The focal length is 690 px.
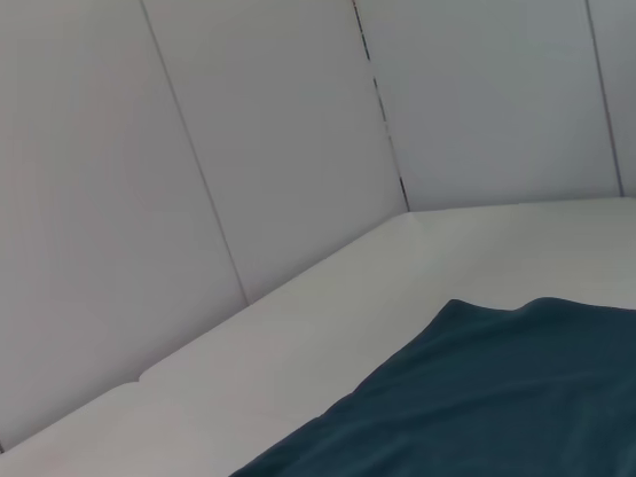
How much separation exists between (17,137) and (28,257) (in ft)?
0.467

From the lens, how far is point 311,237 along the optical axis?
112.6cm

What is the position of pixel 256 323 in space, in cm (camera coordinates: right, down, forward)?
(-8.4, 11.7, 94.4)

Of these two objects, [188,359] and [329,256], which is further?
[329,256]

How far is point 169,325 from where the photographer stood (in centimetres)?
96.4

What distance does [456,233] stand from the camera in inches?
41.70

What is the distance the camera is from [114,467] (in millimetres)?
684

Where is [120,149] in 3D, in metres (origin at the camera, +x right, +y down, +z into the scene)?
(-0.255, -0.115, 0.898)

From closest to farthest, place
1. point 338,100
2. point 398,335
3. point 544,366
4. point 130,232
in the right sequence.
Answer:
point 544,366
point 398,335
point 130,232
point 338,100

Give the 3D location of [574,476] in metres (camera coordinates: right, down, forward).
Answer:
(0.170, 0.158, 0.467)

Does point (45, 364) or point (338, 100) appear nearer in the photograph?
point (45, 364)

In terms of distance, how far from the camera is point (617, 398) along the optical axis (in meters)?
0.535

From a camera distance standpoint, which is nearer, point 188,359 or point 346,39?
point 188,359

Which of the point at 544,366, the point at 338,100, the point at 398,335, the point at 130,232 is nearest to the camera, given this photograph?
the point at 544,366

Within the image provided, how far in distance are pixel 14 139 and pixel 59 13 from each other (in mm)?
162

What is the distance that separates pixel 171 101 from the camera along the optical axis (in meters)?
0.941

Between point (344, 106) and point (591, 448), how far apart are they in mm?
770

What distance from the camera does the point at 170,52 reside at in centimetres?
93.4

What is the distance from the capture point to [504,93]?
3.376 ft

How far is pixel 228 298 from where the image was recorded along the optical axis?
3.373ft

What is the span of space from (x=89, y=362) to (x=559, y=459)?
61.2 cm

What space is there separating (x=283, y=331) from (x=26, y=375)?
0.315 m

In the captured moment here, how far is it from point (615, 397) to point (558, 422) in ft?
0.165
